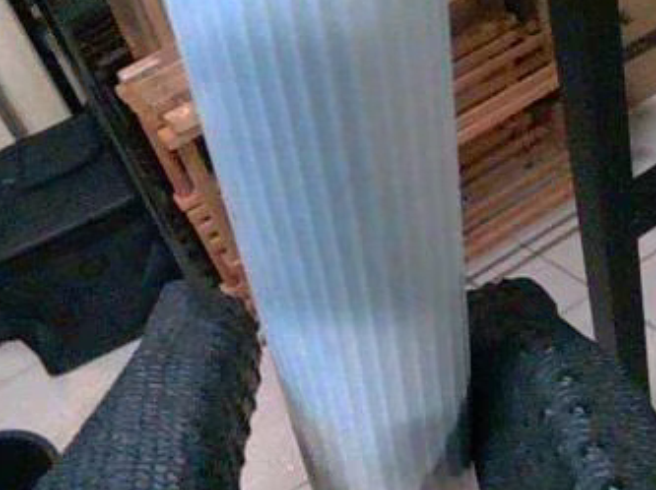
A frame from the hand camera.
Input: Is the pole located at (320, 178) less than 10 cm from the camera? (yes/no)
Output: yes
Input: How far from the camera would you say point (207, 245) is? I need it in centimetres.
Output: 106.2 cm
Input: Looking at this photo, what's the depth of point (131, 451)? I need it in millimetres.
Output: 63 mm
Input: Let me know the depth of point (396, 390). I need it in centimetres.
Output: 8.0 cm
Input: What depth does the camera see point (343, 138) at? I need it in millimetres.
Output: 65 mm
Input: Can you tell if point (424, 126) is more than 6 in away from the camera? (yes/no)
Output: no
